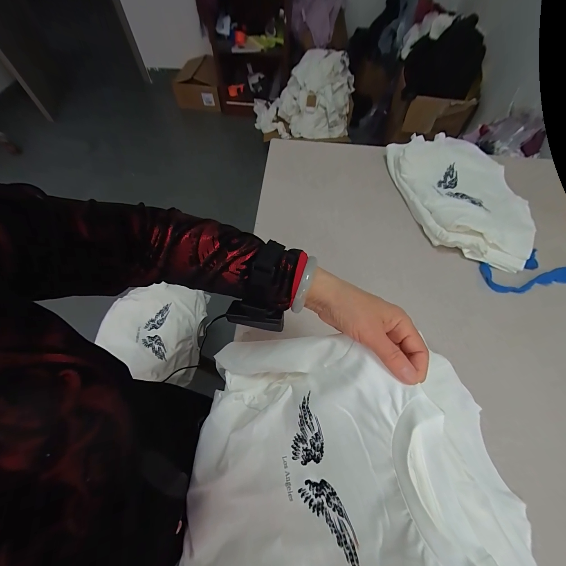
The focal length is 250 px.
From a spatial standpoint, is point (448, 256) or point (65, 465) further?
point (448, 256)

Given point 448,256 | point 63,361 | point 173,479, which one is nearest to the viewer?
point 63,361

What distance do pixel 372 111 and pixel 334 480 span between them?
282.6 centimetres

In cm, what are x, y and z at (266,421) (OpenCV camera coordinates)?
(-2.3, 19.7, 36.2)

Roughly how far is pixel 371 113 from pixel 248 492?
2856 mm

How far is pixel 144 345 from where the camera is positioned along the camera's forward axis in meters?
0.743

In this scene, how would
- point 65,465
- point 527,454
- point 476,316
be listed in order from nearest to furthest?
point 65,465 → point 527,454 → point 476,316

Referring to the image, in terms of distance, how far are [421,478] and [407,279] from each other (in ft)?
1.380

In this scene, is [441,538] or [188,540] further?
[188,540]

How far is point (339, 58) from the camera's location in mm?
1667

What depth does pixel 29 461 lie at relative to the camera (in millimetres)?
149

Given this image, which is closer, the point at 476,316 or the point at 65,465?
the point at 65,465

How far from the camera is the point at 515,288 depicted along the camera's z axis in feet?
1.801

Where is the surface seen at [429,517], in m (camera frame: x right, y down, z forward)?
(0.123, 0.198, 0.215)

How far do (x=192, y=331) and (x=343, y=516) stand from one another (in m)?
0.648

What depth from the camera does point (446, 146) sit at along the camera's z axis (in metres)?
0.689

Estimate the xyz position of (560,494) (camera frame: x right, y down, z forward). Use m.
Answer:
(0.418, 0.318, 0.383)

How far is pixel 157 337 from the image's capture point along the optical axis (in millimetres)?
763

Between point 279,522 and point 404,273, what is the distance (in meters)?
0.502

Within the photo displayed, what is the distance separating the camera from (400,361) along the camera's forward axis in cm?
23.8

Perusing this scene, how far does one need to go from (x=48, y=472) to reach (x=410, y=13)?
9.631ft

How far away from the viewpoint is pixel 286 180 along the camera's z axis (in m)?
0.797

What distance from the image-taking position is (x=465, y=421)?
0.412 meters
